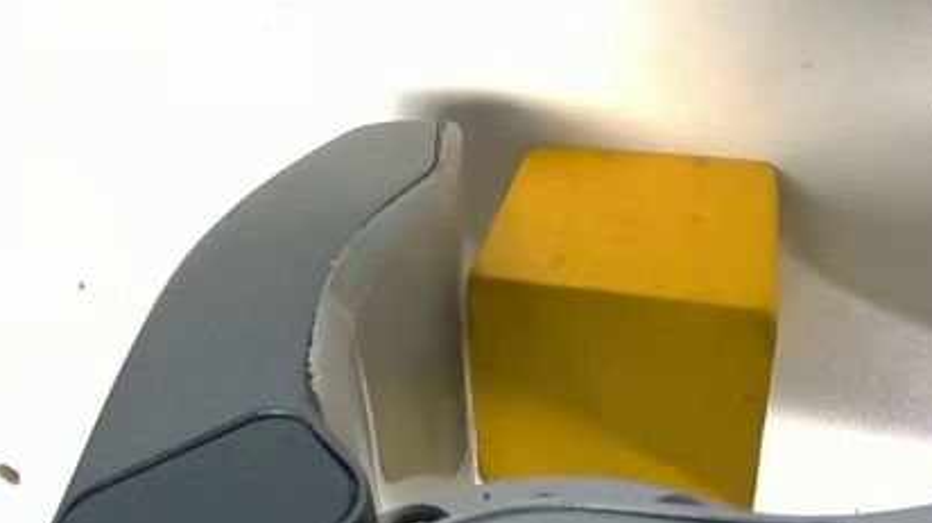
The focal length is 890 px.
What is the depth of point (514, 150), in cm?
15.0
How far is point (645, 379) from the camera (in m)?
0.116
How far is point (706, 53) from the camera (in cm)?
13.2
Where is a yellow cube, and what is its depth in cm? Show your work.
Pixel: (625, 275)
Edge pixels: (469, 313), (773, 335)
Apparent size = √((773 − 469)² + (335 − 313)²) = 305 px
True size ≈ 3.9 cm
Distance = focal length × true size ÷ apparent size = 890 × 3.9 ÷ 305 = 11.4 cm
